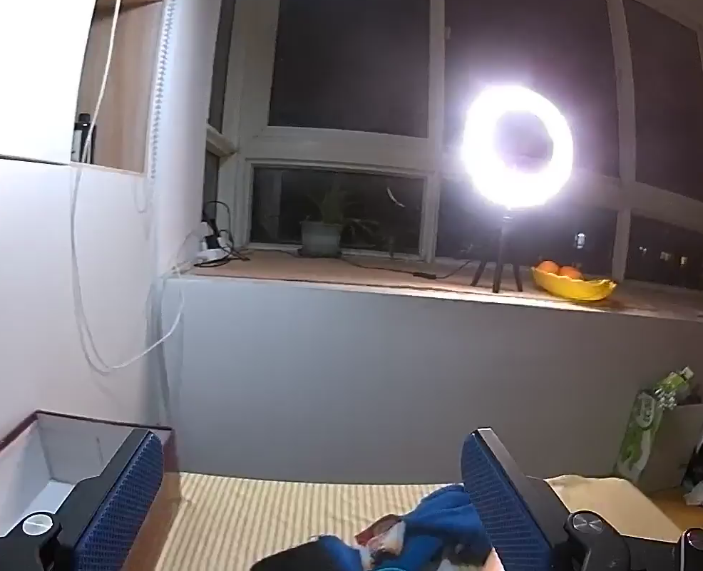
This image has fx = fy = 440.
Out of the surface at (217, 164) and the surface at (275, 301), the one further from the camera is the surface at (217, 164).
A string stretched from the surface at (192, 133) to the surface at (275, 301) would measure 449mm.
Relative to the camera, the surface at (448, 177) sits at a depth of 1489mm.
